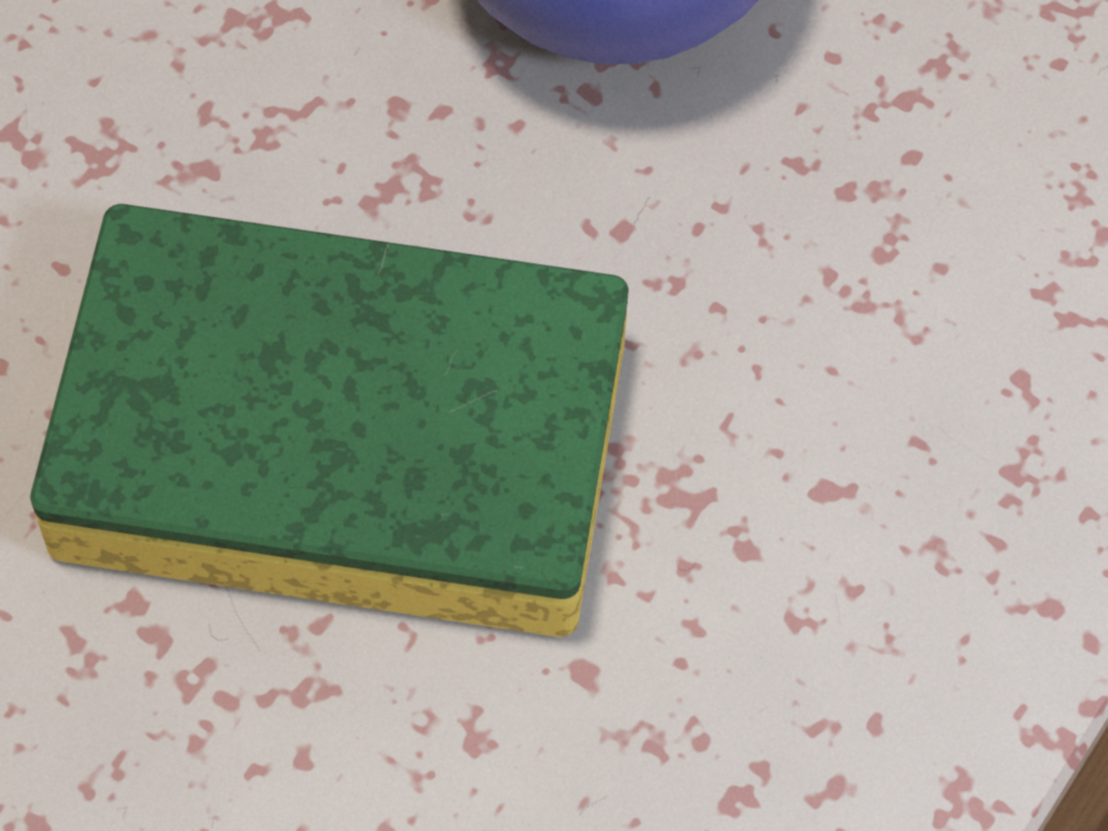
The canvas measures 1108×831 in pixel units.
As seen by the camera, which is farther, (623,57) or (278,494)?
(623,57)

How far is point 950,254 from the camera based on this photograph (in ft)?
1.858

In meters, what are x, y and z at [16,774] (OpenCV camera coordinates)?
(-0.095, 0.063, 0.516)

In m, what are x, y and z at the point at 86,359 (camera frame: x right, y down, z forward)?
(-0.084, -0.010, 0.525)

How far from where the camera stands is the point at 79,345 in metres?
0.527

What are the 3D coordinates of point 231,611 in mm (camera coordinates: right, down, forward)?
(-58, 35, 530)

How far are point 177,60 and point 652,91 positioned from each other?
0.310 feet

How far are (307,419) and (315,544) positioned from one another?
0.080 feet

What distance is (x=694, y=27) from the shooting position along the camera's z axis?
549 millimetres

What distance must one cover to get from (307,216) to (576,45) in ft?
0.205

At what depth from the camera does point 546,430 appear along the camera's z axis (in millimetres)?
521

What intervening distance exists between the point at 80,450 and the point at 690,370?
0.116 meters

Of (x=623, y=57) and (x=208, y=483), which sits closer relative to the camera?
(x=208, y=483)

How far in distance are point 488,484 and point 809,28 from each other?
132 mm

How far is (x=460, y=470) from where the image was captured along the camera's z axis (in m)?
0.517

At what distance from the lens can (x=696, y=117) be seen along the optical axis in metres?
0.579

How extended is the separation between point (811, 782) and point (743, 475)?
6.1 cm

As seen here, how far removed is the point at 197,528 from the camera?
0.511m

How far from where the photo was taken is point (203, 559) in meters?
0.520

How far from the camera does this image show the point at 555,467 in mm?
517
